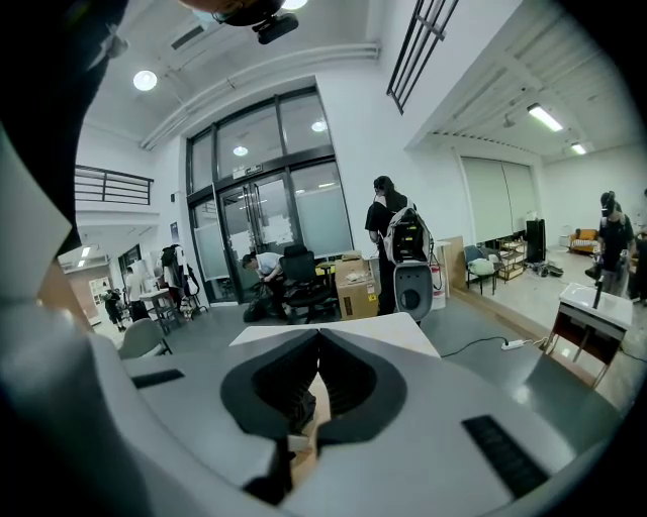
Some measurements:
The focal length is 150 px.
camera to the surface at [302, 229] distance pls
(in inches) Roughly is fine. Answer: 104
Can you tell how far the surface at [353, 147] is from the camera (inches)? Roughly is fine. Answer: 83
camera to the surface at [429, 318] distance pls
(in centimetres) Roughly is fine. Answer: 147
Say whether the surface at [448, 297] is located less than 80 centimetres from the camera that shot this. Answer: no
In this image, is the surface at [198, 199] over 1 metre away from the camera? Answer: yes
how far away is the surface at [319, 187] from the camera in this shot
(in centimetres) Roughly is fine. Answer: 251
